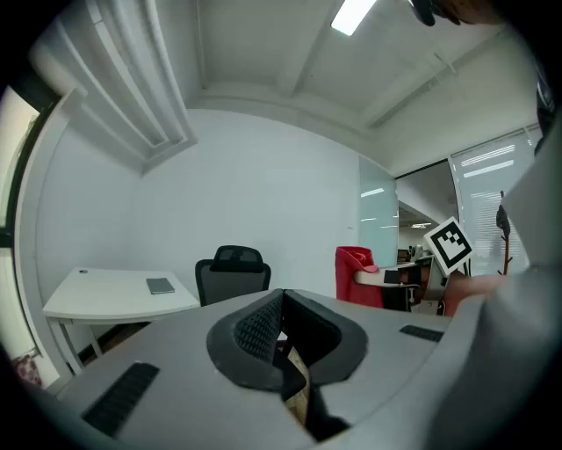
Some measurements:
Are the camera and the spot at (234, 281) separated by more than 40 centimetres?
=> yes
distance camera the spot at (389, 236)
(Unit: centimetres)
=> The depth is 164.5 centimetres.
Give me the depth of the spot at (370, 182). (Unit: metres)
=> 1.641 metres from the camera.
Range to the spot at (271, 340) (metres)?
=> Looks like 0.082 metres.
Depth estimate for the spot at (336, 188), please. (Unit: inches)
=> Its depth is about 58.5 inches.
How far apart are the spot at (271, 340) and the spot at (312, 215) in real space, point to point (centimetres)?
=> Straight line: 133.4 centimetres.
